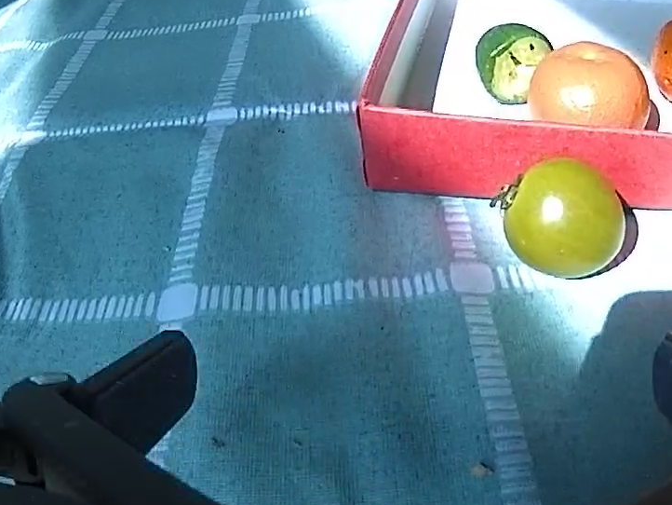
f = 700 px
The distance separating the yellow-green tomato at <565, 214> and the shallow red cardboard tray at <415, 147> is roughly 57 millimetres.
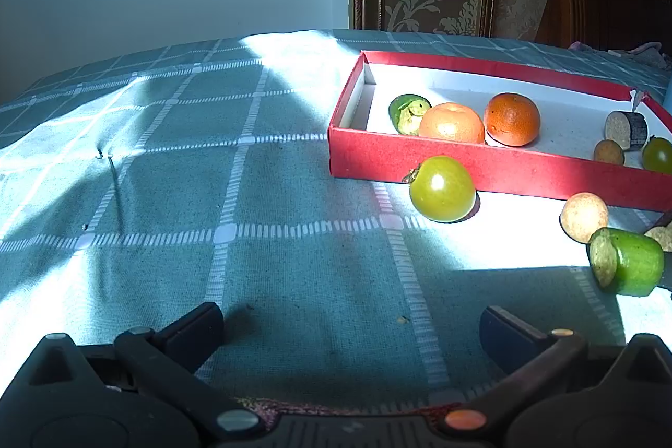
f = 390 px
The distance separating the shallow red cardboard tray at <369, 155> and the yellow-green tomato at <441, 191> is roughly 53 millimetres.
